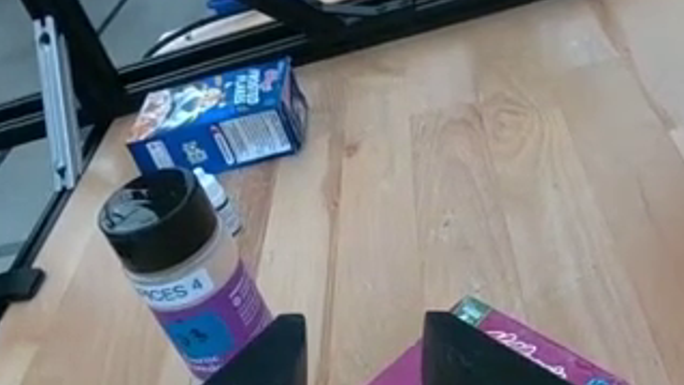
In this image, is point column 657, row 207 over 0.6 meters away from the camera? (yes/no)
no

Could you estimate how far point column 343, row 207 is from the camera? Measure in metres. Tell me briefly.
Around 0.425 meters.

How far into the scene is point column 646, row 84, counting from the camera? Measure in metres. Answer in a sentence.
It's 0.431 meters away.

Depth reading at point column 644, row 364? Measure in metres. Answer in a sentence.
It's roughly 0.282 meters from the lens.

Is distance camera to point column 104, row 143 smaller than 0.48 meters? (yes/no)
no

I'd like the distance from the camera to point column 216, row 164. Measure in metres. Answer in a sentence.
It's roughly 0.499 meters from the lens.

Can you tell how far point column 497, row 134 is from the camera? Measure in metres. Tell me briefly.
Depth: 0.437 meters.

